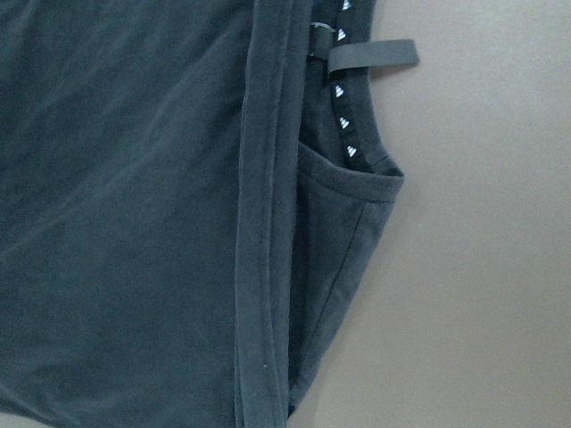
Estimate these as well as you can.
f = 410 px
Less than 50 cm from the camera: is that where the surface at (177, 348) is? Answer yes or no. yes
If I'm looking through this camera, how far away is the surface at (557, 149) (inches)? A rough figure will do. I'd say 9 in.
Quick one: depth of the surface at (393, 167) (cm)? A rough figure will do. 24 cm, roughly.
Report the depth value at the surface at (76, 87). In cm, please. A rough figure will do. Estimated at 28 cm.
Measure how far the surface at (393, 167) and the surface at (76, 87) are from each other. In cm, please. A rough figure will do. Roughly 22 cm in a straight line.
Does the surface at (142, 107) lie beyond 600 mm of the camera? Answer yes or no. no
